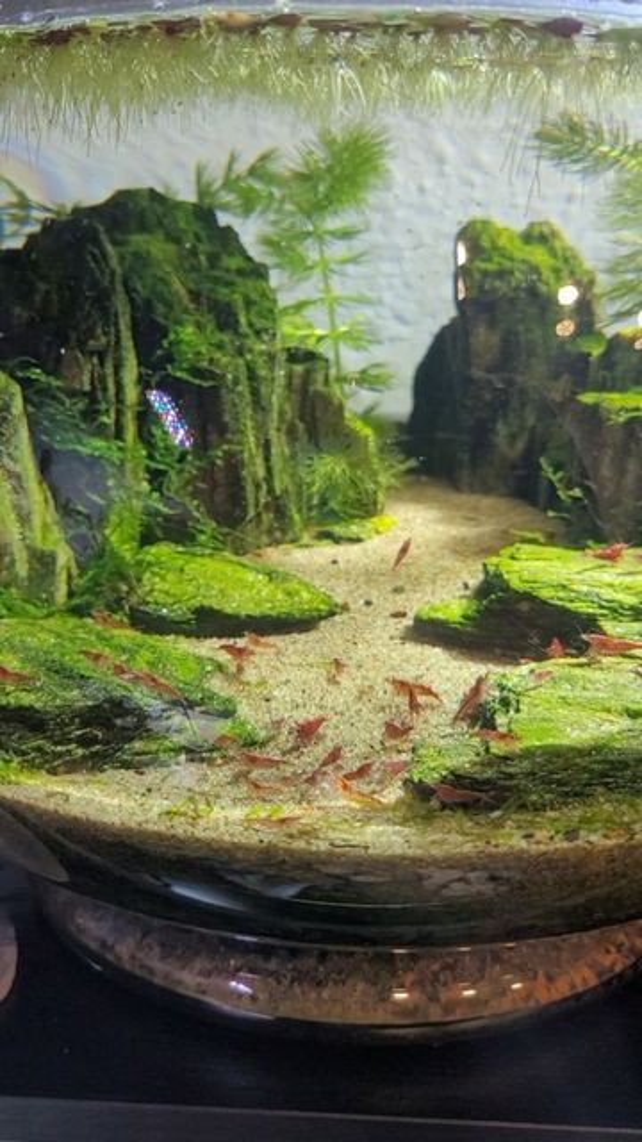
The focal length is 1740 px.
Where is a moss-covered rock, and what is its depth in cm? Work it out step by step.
Pixel: (502, 361)
Edge pixels: (477, 489), (534, 225)
Apparent span = √((534 − 477)² + (489 − 225)²) = 270 px
True span ≈ 13.9 cm
Distance from the camera = focal length × true span / apparent span = 1740 × 13.9 / 270 = 89.6 cm
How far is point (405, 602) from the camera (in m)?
0.924
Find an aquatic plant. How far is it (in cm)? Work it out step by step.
Pixel: (312, 234)
Edge pixels: (296, 152), (345, 386)
Apparent span = √((345 − 296)² + (386 − 152)²) = 239 px
True span ≈ 12.1 cm
Distance from the camera = focal length × true span / apparent span = 1740 × 12.1 / 239 = 88.1 cm
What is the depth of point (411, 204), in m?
0.889
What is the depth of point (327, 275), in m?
0.883
